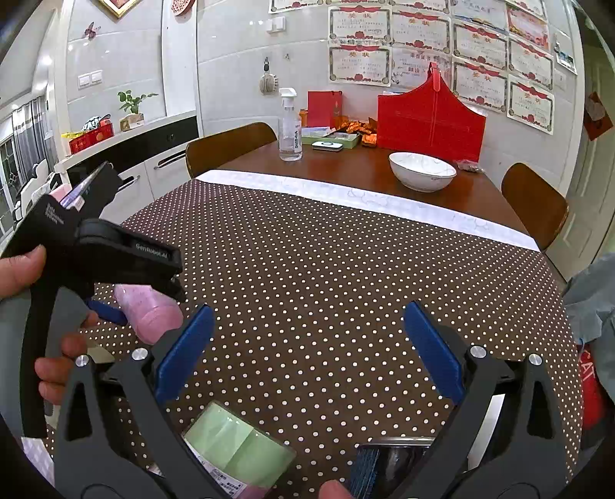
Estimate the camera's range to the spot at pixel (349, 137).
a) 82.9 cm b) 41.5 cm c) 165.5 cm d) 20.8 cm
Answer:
a
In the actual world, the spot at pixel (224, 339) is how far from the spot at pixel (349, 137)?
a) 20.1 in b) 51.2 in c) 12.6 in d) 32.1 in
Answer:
d
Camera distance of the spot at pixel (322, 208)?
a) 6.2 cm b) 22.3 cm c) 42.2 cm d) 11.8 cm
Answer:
c
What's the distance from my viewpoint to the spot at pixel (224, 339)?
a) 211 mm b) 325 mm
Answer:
a
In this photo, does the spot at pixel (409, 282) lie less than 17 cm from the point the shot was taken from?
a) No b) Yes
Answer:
a
